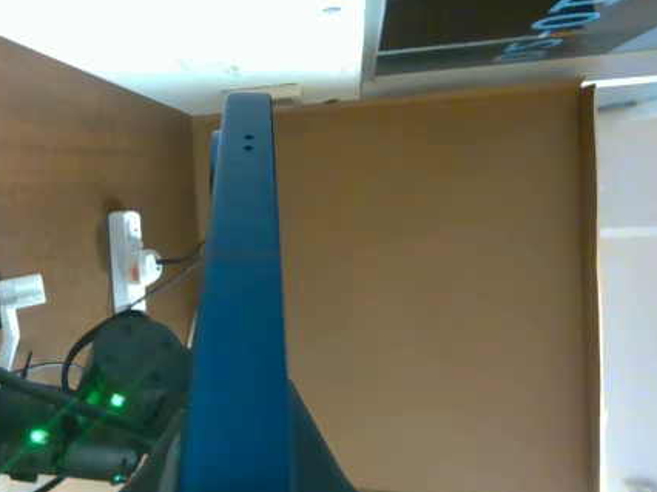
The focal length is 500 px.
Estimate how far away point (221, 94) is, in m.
0.90
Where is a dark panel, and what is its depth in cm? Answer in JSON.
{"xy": [502, 11], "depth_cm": 69.7}
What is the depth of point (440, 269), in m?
1.00
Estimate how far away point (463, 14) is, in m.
0.70
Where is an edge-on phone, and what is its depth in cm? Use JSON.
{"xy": [244, 303], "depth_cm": 8.4}
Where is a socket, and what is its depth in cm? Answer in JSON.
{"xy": [125, 262], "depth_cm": 71.2}
